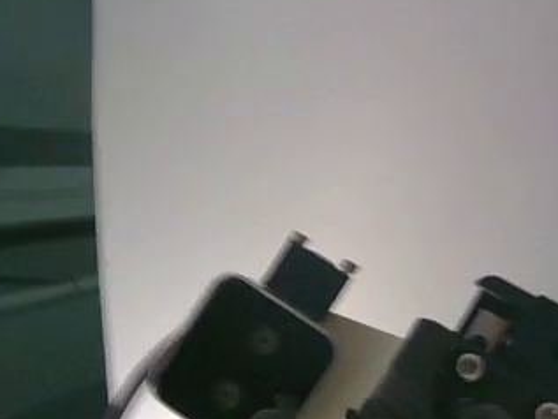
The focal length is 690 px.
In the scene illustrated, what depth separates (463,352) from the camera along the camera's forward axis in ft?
0.528

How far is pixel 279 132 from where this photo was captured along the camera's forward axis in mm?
816

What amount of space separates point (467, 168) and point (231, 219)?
0.301 metres

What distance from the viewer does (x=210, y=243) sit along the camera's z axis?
87.7 cm

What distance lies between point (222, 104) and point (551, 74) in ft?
1.286

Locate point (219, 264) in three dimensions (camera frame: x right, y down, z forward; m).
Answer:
(-0.072, 0.069, 0.873)

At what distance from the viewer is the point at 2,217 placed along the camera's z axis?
2.839m

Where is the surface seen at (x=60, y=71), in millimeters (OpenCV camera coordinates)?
(-931, -597, 3084)

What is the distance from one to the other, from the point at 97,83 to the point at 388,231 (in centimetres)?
45.9

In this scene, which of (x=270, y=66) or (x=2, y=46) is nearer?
(x=270, y=66)

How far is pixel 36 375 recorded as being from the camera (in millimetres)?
2844

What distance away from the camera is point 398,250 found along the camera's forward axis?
74.9cm

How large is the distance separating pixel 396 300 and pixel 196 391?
0.578 meters

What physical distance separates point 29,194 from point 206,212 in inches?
88.27

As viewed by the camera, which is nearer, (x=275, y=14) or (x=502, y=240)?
(x=502, y=240)

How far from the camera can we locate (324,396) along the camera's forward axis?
0.198 meters

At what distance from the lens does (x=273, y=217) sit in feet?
2.715

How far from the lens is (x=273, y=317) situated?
0.201m

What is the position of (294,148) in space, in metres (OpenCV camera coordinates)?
(0.020, -0.071, 0.807)

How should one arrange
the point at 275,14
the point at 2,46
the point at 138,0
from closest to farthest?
the point at 275,14
the point at 138,0
the point at 2,46

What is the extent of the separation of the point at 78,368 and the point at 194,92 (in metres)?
2.356

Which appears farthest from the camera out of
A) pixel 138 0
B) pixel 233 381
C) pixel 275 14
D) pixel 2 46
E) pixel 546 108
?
pixel 2 46

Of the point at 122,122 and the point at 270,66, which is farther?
the point at 122,122
